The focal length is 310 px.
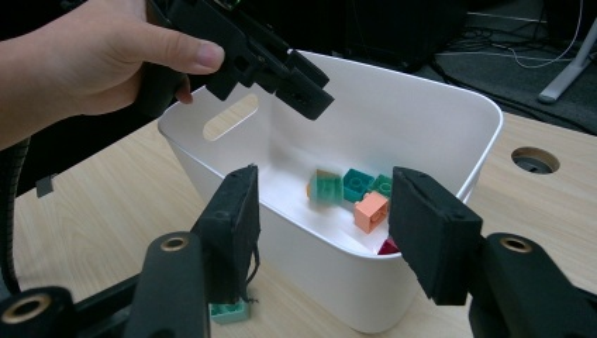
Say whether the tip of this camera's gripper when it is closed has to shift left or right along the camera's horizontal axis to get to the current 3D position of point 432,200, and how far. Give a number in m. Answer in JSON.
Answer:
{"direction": "right", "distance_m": 0.025}

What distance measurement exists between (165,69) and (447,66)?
1.924 metres

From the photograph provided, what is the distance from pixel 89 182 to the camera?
1.525 feet

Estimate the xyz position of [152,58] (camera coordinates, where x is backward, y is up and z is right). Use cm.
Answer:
(-17.2, 6.2, -8.2)

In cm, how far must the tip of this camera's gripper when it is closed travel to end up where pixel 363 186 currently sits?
25.6

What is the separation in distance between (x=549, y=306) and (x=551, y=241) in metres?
0.331

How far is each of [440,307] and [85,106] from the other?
322 mm

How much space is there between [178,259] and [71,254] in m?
0.411

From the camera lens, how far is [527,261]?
61mm

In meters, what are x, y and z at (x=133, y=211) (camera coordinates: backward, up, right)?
(-0.409, -0.058, -0.221)

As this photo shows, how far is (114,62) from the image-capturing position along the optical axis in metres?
0.174

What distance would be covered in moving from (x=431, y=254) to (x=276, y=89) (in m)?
0.162

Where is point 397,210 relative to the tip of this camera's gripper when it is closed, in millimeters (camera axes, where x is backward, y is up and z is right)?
(19, -6, 22)

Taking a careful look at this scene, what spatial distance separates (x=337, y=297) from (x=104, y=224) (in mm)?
332

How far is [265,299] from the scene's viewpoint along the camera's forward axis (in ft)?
0.980

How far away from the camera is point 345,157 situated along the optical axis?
15.68 inches

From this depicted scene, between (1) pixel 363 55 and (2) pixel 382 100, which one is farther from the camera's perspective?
(1) pixel 363 55

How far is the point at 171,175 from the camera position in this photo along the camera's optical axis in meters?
0.451

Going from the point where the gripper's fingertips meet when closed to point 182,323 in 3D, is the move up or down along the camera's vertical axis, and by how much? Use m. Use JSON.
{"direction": "down", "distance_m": 0.017}

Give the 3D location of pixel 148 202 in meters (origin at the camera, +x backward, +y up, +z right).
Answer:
(-0.417, -0.046, -0.204)

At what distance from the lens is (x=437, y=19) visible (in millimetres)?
1698

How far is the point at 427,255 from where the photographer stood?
0.077 meters

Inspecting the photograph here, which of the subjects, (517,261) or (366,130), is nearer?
(517,261)

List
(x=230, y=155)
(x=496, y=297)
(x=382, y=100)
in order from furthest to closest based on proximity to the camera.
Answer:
1. (x=230, y=155)
2. (x=382, y=100)
3. (x=496, y=297)

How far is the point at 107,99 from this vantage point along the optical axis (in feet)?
0.672

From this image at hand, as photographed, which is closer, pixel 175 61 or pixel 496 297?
pixel 496 297

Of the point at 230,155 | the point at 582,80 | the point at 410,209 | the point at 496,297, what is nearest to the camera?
the point at 496,297
